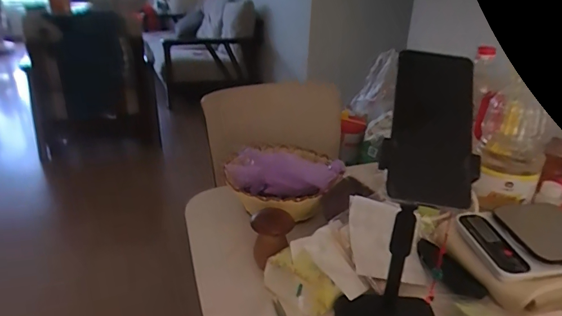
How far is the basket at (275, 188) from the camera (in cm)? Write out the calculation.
Edge pixels: (226, 163), (339, 180)
Real size across the view: about 20.6 cm
Apparent size = sqrt((339 - 226)^2 + (180 - 163)^2) = 114 px
Focal length: about 420 px
Depth = focal length * real size / apparent size = 420 * 20.6 / 114 = 75.9 cm
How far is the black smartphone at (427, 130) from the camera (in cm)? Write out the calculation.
Edge pixels: (442, 53), (429, 205)
Real size across the view: about 14.7 cm
Apparent size = sqrt((442 - 429)^2 + (205 - 53)^2) = 153 px
Depth = focal length * real size / apparent size = 420 * 14.7 / 153 = 40.4 cm
